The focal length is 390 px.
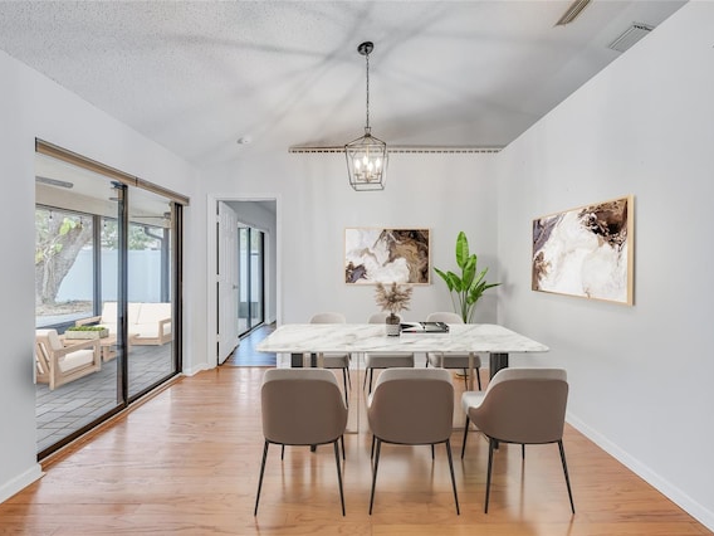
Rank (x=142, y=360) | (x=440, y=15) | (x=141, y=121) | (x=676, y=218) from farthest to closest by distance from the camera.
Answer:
1. (x=142, y=360)
2. (x=141, y=121)
3. (x=440, y=15)
4. (x=676, y=218)

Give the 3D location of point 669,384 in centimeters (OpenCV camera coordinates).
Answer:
(177, 66, 218)

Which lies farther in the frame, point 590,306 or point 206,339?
point 206,339

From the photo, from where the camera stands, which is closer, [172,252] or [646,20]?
[646,20]

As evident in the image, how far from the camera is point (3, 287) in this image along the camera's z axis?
88.9 inches

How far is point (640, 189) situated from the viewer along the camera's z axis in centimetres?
242

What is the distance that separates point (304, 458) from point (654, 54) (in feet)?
11.0

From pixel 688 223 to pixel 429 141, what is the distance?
10.7ft

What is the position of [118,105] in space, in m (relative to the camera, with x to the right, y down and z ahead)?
(-1.86, -1.28, 3.11)

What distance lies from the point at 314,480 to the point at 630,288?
2.33 m

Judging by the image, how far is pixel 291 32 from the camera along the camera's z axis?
2.75 metres

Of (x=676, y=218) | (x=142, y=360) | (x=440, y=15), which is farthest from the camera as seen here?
(x=142, y=360)

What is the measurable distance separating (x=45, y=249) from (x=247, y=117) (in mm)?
2094

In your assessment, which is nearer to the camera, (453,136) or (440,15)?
(440,15)

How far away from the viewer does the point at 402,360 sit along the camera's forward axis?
3.53 m

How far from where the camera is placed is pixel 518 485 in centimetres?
233

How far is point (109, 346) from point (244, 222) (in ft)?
11.7

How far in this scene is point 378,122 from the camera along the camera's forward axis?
14.9ft

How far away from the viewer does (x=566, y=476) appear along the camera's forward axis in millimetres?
2028

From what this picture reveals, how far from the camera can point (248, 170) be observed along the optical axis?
497cm

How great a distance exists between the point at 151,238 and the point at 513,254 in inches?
156

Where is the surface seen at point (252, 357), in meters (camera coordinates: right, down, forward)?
(-1.44, 1.24, 5.43)

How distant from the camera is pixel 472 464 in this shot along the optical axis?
257 cm
